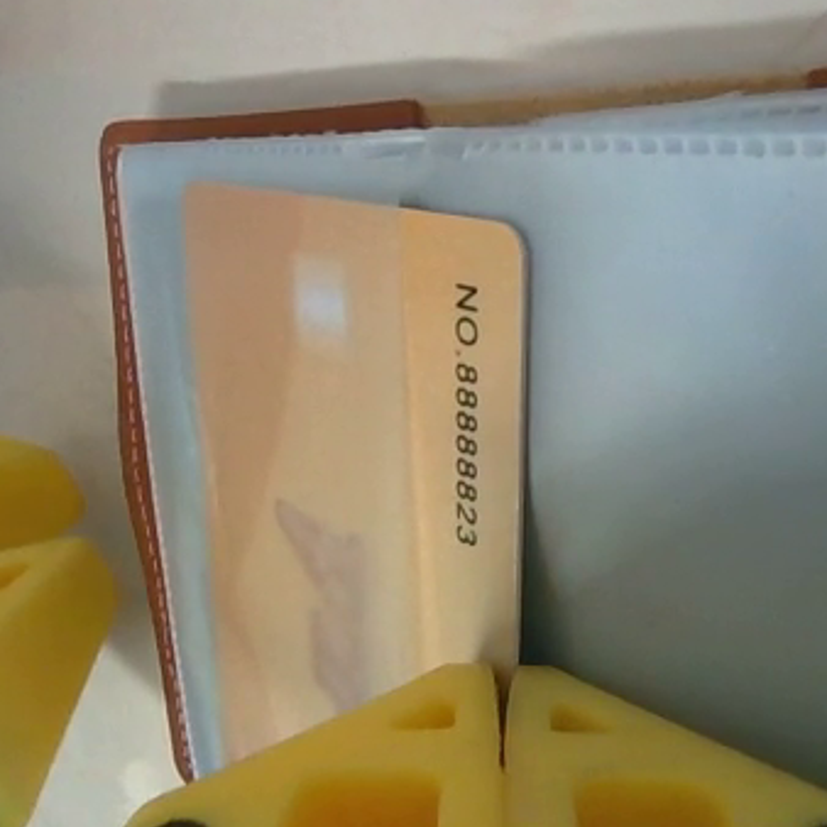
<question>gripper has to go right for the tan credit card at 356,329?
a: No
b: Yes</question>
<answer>a</answer>
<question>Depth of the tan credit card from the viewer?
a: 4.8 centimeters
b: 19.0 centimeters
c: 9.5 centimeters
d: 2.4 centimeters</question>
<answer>c</answer>
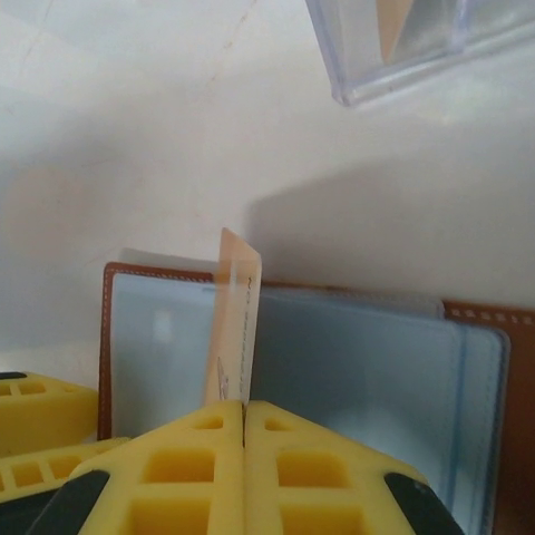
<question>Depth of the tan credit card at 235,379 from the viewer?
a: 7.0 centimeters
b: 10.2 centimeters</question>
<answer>b</answer>
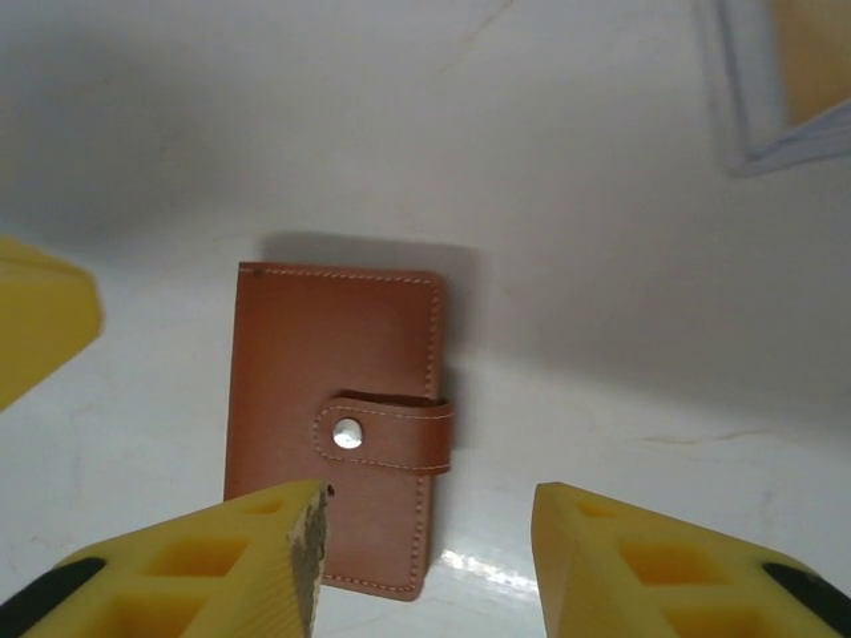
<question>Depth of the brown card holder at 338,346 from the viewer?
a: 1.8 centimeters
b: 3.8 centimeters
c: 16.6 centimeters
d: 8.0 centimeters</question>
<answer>c</answer>
